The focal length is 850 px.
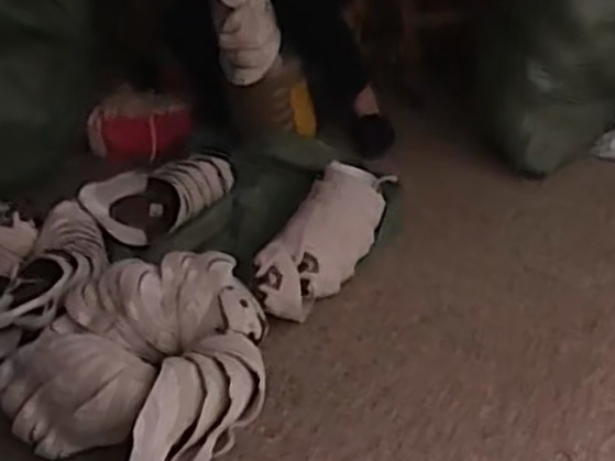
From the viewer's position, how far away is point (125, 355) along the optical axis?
124.6cm

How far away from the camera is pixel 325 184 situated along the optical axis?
1.584m

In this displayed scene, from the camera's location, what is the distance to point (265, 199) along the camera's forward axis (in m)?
1.723

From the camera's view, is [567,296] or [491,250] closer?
[567,296]

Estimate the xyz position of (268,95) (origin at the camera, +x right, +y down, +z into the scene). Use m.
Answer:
(-0.082, -0.290, 1.812)

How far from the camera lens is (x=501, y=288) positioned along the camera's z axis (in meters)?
1.410

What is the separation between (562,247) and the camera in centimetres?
149.2

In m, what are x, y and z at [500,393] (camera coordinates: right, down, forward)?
(0.280, 0.237, 1.227)

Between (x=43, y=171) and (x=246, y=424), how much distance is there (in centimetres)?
106.5

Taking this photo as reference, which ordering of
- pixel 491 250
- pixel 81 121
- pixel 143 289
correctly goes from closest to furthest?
pixel 143 289 → pixel 491 250 → pixel 81 121

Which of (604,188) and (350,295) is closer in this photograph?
(350,295)

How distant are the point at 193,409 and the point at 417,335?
1.289 feet

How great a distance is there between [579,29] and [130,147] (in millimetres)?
1064

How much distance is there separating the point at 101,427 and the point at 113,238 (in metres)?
0.537

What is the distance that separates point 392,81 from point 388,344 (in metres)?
0.921

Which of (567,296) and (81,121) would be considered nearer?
(567,296)

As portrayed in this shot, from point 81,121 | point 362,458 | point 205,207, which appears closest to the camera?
point 362,458

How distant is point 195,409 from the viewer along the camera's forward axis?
1.162 metres

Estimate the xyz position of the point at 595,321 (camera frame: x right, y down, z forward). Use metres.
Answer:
(0.450, 0.143, 1.307)

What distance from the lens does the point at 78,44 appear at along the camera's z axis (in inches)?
80.47

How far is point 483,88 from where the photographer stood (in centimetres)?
184.5

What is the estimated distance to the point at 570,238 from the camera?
151.1 centimetres

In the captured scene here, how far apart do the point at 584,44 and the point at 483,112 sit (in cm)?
32.0
